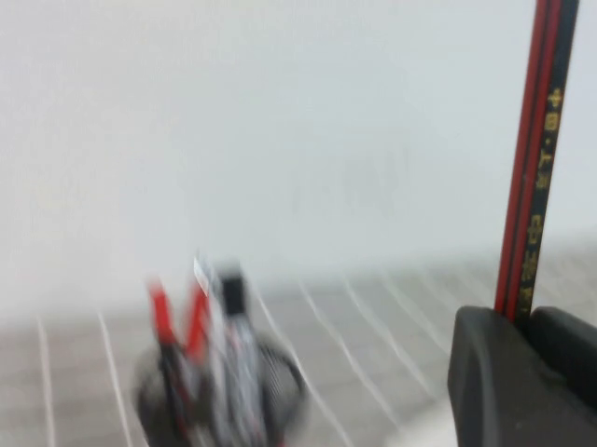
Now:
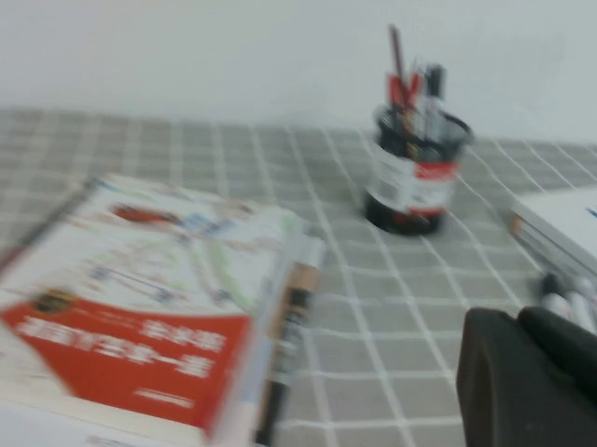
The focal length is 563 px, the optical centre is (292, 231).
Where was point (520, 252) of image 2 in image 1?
out of view
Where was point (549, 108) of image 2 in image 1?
[402, 237]
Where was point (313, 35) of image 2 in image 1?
[50, 199]
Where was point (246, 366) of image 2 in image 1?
out of view
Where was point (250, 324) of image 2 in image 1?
out of view
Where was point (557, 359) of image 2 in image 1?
on the gripper
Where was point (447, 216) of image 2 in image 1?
out of view
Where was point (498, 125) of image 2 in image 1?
[344, 267]
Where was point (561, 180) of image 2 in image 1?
[435, 343]
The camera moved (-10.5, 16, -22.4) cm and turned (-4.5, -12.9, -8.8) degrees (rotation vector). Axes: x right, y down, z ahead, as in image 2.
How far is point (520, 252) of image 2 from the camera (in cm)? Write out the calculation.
In image 1: out of view, so can't triangulate
Estimated depth ≈ 56.4 cm
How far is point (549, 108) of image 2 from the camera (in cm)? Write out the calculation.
In image 1: (402, 237)
Lens distortion: small
Corrected for the turn = (402, 237) rotated by (4.5, 12.9, 8.8) degrees = (543, 220)
Disparity in y = 220 − 108 = 112 px
Pixels from centre = 220 − 231 = -11 px
Depth = (focal length × move down − pixels from centre × move ahead) / disparity = (563 × 16 − (-11) × (-22.4)) / 112 = (9008 − 246.4) / 112 = 8761.6 / 112 = 78.2 cm
